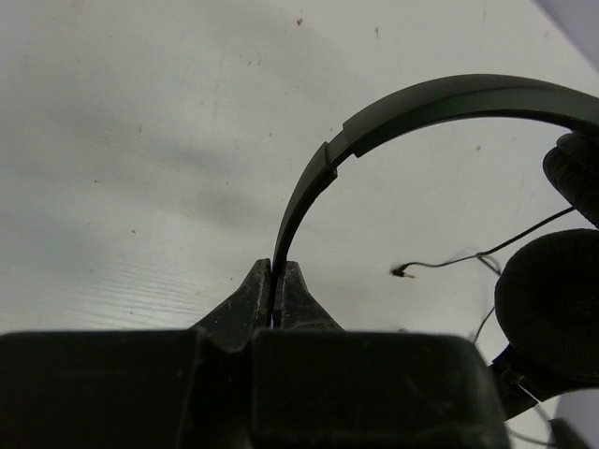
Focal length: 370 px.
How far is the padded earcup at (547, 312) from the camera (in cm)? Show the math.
Actual size ≈ 6.1 cm
Endpoints: (547, 235), (547, 368)
Apparent size = 368 - 235 = 133 px
Distance from the camera = focal length × actual size / apparent size = 370 × 6.1 / 133 = 17.0 cm
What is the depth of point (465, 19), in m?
0.44
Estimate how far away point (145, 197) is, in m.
0.30
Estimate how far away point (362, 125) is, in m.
0.10
